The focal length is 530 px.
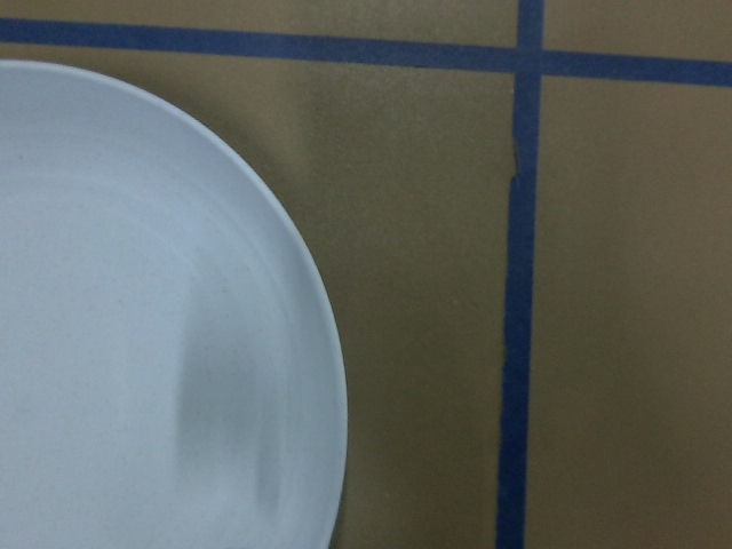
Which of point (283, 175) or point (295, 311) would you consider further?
point (283, 175)

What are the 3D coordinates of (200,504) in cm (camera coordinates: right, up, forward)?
(-5.7, -7.9, 18.0)

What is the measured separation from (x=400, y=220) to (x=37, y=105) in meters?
0.133

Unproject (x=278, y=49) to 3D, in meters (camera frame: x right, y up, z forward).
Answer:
(-0.034, 0.085, 0.202)

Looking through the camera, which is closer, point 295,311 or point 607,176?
point 295,311

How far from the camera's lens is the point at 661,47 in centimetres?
20.2

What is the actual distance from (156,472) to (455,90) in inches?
6.90

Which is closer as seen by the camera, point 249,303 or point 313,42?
point 249,303

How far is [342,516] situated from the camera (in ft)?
0.605

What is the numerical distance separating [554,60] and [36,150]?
0.635 ft

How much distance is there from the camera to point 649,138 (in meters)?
0.198

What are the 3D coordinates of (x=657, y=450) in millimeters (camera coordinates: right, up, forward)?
(102, -63, 186)

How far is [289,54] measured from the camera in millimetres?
202

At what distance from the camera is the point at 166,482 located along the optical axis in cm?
18.2

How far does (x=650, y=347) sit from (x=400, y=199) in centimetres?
10.5

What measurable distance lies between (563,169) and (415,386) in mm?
97

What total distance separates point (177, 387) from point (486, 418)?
4.30 inches

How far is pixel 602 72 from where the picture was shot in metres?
0.201

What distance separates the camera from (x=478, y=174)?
19.7cm

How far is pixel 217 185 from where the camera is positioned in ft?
0.588

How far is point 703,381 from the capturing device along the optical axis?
0.620 ft
